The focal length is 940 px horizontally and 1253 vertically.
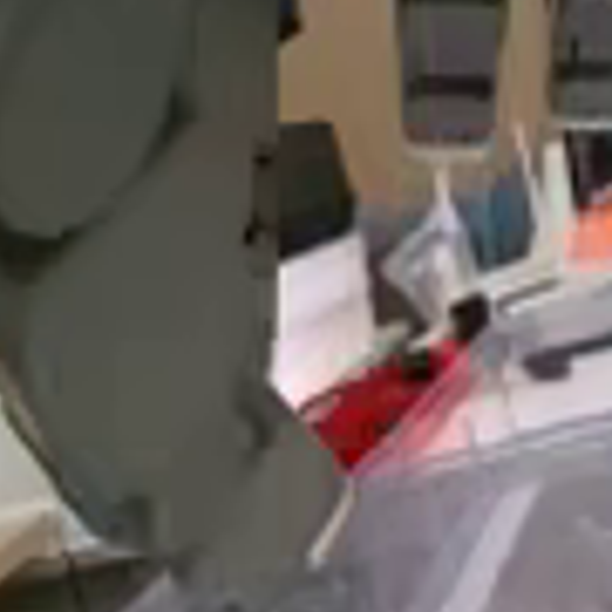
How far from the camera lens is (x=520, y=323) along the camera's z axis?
46.9 cm

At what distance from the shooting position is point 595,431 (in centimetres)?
26.6

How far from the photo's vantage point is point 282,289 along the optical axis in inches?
51.13

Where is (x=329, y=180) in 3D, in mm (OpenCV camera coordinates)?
(39, -140, 1437)

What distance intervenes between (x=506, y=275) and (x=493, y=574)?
1.238 metres

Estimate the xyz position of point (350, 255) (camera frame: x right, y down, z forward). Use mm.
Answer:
(71, -57, 1467)

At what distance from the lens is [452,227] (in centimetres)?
124.9

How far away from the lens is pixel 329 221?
142.5 centimetres

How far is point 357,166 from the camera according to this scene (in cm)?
297.4

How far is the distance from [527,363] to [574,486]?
0.194 meters

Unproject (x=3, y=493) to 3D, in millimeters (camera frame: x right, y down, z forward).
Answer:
(-448, 213, 1421)

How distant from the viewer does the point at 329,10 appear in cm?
296.0

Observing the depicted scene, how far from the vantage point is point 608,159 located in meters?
1.107

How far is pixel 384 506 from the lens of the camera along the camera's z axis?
306 mm
